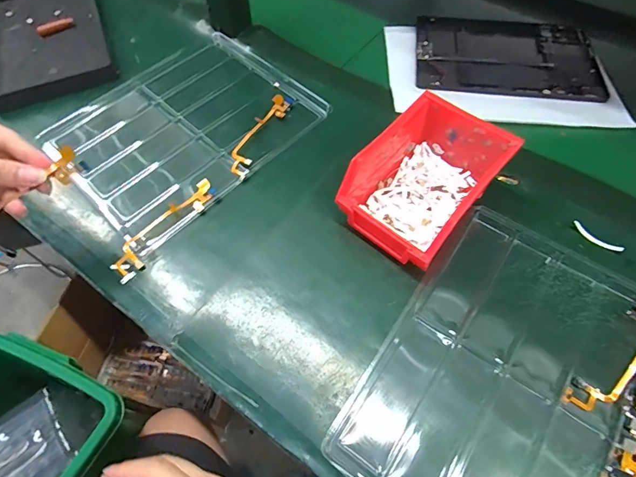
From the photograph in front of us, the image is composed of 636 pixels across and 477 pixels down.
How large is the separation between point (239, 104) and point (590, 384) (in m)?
0.458

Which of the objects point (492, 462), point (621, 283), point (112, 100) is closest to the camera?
point (492, 462)

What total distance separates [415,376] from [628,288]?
0.219 metres

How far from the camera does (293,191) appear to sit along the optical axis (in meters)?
0.424

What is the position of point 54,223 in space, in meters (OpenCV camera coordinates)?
(-0.274, -0.015, 0.408)

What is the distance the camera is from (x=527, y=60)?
55.2 centimetres

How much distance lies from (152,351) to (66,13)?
0.694 meters

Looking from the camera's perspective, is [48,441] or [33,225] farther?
[48,441]

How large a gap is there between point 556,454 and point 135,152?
49.0 cm

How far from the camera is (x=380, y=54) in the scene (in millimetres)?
550

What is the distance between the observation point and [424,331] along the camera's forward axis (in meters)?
0.345

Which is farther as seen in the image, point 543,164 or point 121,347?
point 121,347

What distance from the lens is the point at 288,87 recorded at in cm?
50.5

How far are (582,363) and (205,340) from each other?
0.317 meters

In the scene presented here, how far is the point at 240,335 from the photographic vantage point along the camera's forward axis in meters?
0.347

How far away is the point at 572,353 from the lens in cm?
33.6

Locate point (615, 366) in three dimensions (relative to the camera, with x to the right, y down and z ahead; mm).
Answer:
(244, 105, 327)

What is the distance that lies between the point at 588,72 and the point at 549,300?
0.355m

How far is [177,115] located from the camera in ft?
1.579

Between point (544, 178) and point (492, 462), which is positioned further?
point (544, 178)

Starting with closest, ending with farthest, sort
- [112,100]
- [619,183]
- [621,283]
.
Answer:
[621,283] < [619,183] < [112,100]

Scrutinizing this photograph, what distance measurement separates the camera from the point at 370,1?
71.1 centimetres

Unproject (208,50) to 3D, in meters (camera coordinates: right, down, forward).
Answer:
(-0.153, -0.262, 0.547)
